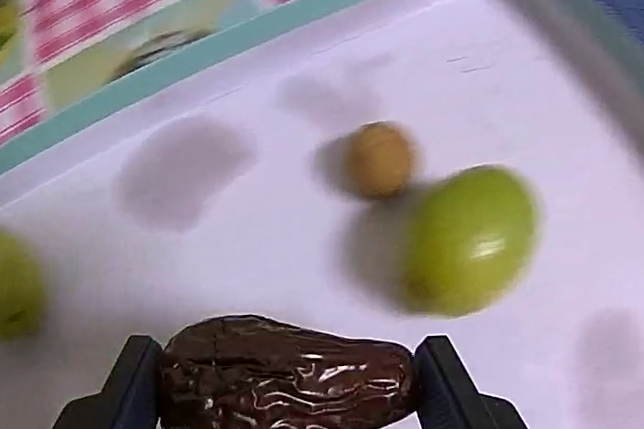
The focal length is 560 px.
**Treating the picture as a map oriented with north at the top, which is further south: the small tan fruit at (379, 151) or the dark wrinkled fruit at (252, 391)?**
the dark wrinkled fruit

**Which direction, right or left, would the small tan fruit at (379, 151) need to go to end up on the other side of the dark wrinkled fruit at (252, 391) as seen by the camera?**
left

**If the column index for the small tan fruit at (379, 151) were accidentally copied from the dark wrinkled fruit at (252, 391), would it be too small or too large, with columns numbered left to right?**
too small

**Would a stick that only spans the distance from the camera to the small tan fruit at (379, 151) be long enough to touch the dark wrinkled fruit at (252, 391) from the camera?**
yes

